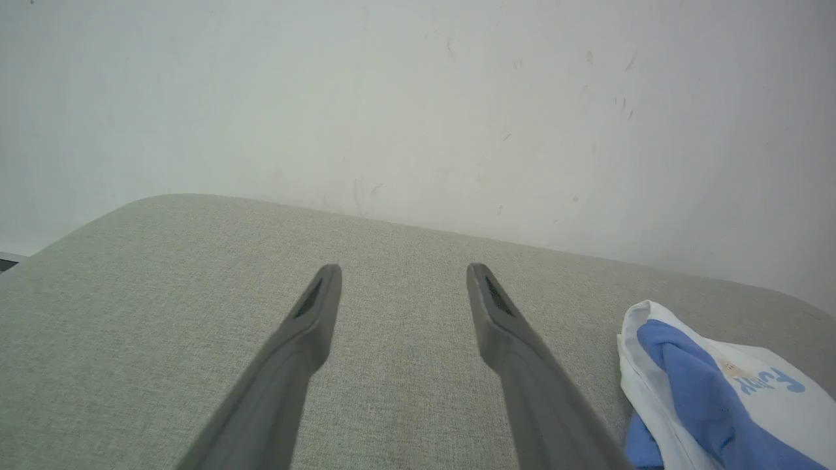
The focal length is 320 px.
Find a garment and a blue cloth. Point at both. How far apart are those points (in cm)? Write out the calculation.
Garment: at (735, 412), depth ≈ 16.1 cm
Blue cloth: at (735, 441), depth ≈ 15.6 cm
Gap across the image ≈ 1.4 cm
Depth gap = 16.1 - 15.6 = 0.5 cm
Total distance = √(gap across the image² + depth gap²) = √(1.4² + 0.5²) = 1.5 cm
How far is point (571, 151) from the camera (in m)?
0.533
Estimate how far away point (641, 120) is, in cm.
50.3
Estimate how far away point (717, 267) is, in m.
0.640
